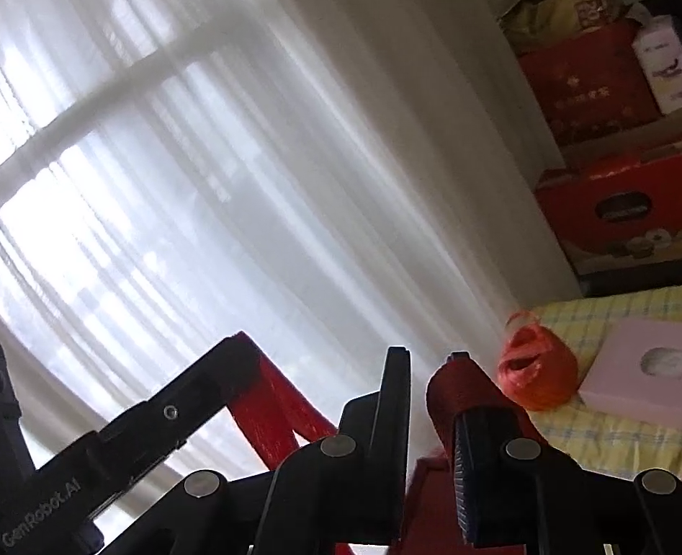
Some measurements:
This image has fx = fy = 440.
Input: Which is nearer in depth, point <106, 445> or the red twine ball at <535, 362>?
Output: point <106, 445>
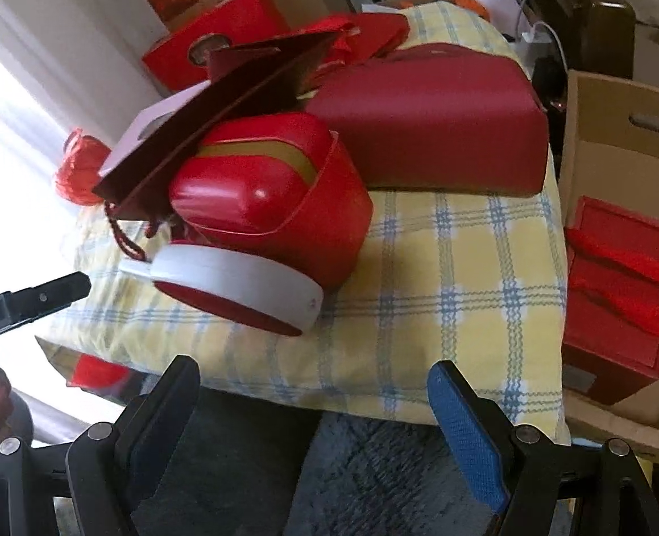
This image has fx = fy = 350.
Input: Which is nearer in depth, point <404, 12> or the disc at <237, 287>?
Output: the disc at <237, 287>
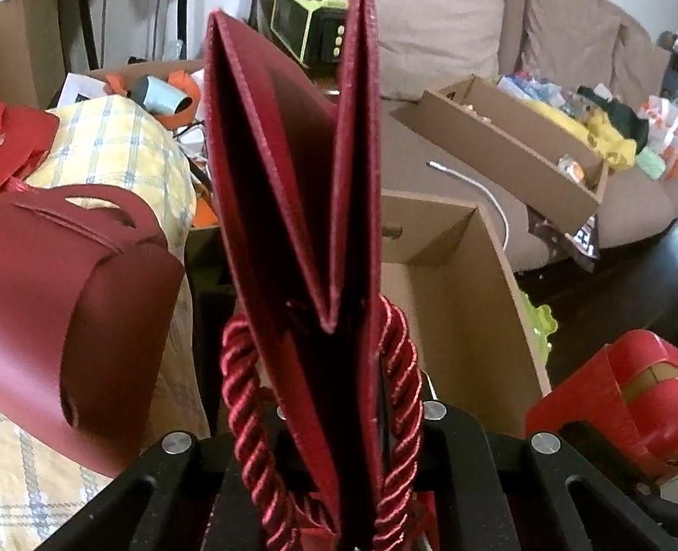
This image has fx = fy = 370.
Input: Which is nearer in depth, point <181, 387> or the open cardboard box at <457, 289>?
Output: point <181, 387>
